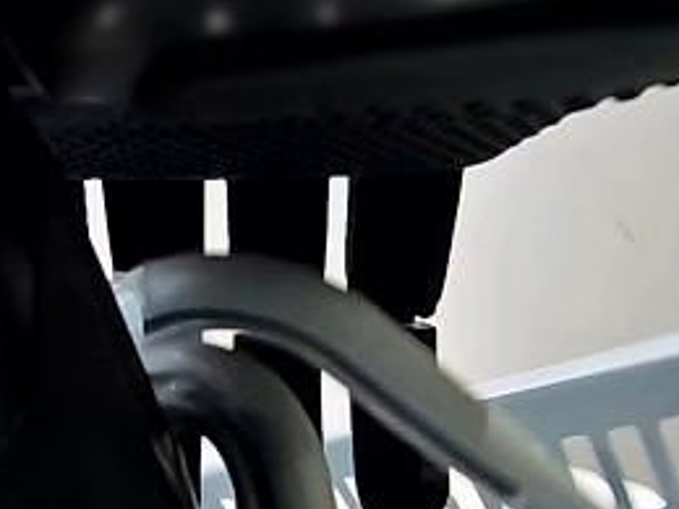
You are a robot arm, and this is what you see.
measured distance the surface at (x=110, y=306) to the surface at (x=254, y=90)	21 millimeters.
the surface at (x=293, y=108) z-depth	70 millimeters.
d(the surface at (x=453, y=92), the surface at (x=293, y=108))	13 millimeters.
the surface at (x=565, y=400) depth	316 millimeters.
